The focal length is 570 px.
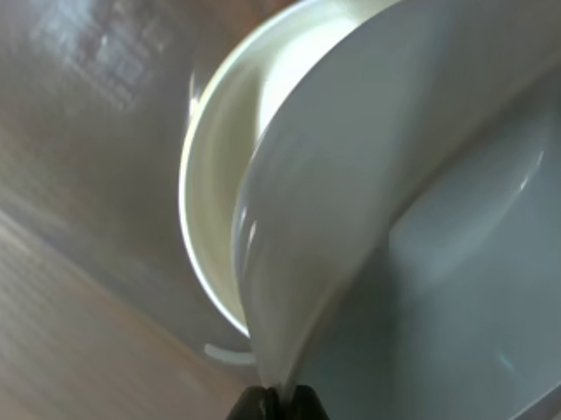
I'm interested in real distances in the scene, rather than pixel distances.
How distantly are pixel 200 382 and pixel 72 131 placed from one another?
0.392ft

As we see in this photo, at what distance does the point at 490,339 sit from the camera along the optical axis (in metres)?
0.161

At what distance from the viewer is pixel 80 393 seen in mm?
236

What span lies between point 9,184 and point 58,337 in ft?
0.215

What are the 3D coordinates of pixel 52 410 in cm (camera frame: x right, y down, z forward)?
(-9.7, 8.6, 23.7)

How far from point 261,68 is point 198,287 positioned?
0.091m

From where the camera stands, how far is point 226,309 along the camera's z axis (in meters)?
0.220

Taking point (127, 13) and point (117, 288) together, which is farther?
point (117, 288)

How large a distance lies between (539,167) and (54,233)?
0.170 meters

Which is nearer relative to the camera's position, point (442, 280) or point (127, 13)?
point (442, 280)

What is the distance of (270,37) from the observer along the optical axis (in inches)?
7.68

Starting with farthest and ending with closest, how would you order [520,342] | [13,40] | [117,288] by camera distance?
[117,288] > [13,40] > [520,342]

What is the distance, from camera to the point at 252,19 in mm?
204

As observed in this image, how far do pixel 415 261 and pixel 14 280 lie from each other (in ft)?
0.502

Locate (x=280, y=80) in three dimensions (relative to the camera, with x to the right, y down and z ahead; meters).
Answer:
(0.000, -0.046, 0.203)

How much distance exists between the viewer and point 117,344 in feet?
0.763

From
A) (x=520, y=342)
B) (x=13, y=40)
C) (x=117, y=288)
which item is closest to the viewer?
(x=520, y=342)

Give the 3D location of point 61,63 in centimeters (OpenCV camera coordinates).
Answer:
(-7.7, -5.1, 19.7)

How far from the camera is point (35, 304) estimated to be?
22.1 centimetres

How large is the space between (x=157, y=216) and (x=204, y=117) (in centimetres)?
4.5

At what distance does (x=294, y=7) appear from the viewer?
0.193 meters

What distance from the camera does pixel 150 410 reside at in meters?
0.245
